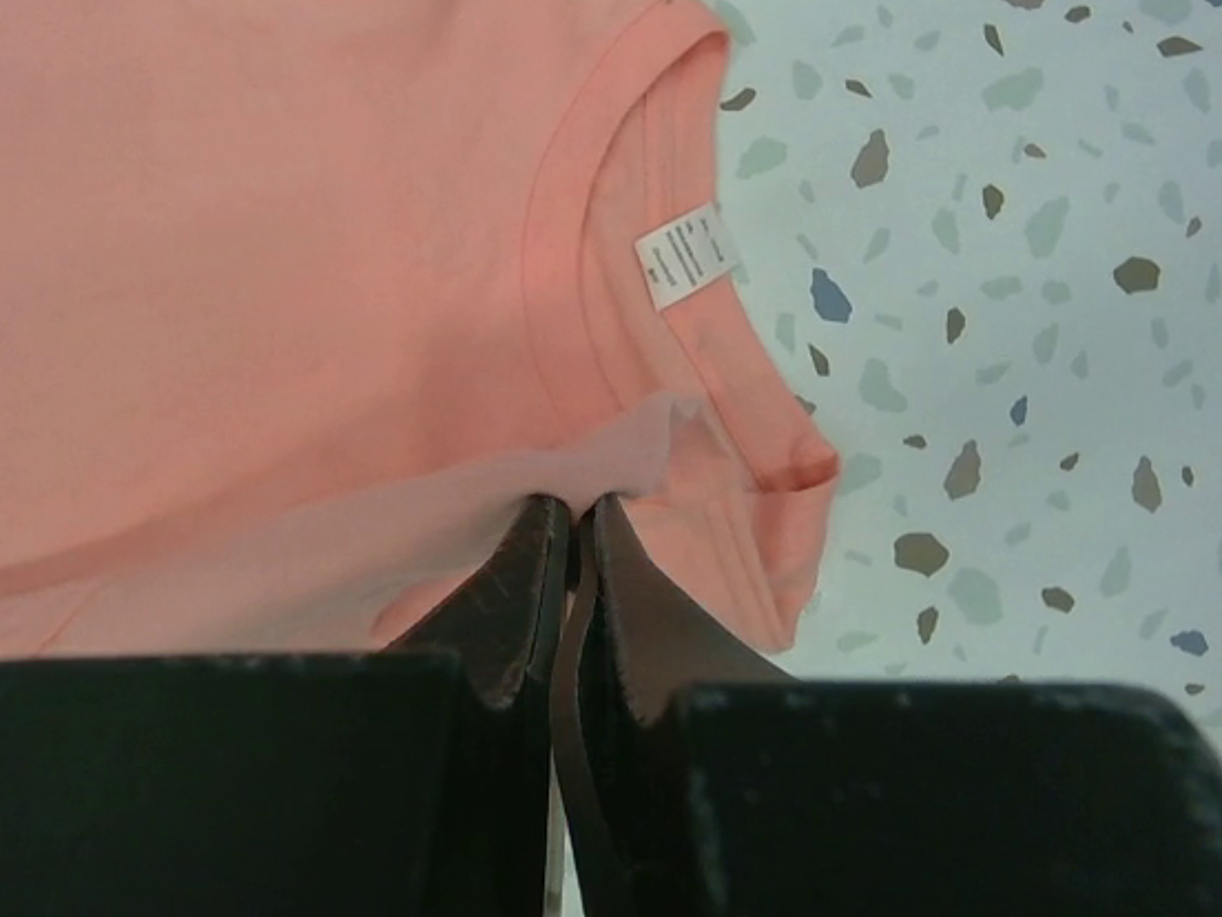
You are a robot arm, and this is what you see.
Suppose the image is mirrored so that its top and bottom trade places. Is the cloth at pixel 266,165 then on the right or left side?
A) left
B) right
A
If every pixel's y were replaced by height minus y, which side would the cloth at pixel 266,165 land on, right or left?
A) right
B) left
B
